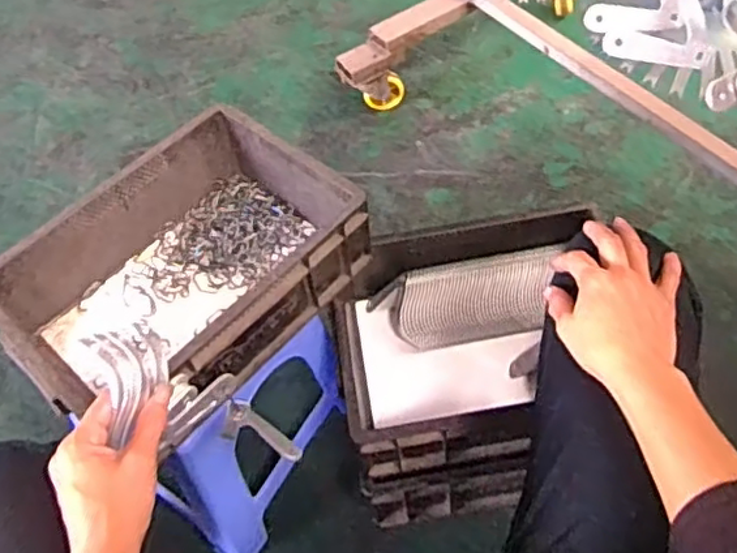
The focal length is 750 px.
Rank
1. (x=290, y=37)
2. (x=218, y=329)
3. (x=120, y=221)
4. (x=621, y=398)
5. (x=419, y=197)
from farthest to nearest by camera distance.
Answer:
(x=290, y=37), (x=419, y=197), (x=120, y=221), (x=218, y=329), (x=621, y=398)

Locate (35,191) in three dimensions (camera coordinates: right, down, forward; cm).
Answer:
(-62.2, -16.8, 139.0)

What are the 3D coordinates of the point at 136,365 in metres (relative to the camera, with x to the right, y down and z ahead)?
(-0.161, 0.057, 0.537)

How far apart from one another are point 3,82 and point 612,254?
1.406 metres

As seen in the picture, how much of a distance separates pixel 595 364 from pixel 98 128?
119.4cm

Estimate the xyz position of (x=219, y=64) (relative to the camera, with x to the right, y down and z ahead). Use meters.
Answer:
(-0.315, -0.452, 1.522)

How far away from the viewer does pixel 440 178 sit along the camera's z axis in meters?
1.292

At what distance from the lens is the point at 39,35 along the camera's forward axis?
1.638 meters

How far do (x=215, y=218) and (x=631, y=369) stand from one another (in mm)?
543

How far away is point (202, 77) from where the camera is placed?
4.898 feet

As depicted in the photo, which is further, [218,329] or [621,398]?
[218,329]

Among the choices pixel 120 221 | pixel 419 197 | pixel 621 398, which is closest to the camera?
pixel 621 398

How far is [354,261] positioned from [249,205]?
15.8 cm

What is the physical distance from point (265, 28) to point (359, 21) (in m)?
0.213

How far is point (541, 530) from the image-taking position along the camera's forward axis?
57.0 centimetres

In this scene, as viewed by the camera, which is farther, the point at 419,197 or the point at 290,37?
the point at 290,37

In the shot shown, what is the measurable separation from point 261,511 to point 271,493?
0.022 m

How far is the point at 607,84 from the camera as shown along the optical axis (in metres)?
1.121

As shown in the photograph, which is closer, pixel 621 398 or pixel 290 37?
pixel 621 398

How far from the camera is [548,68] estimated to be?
1440 millimetres

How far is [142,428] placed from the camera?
1.744ft

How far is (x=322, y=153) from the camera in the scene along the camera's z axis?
1349 mm

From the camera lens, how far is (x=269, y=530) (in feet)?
3.225
